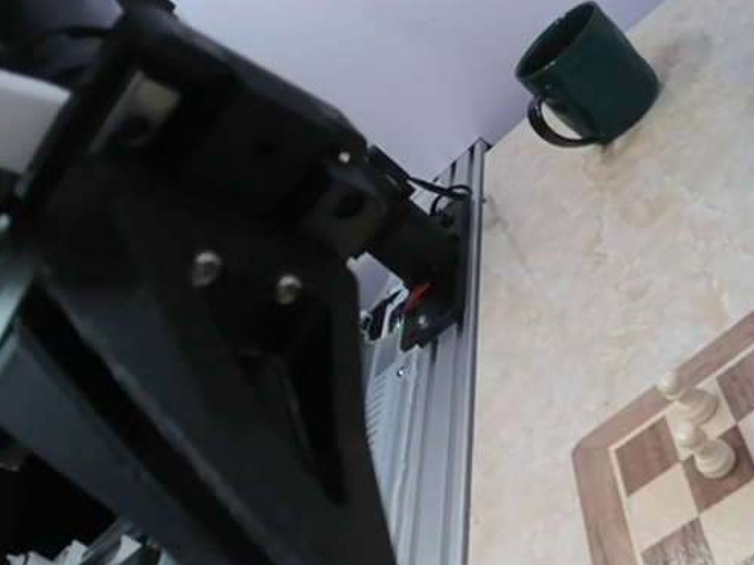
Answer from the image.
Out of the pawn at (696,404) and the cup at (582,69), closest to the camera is the pawn.
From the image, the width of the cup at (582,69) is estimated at 101 mm.
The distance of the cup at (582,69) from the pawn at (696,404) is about 339 mm.
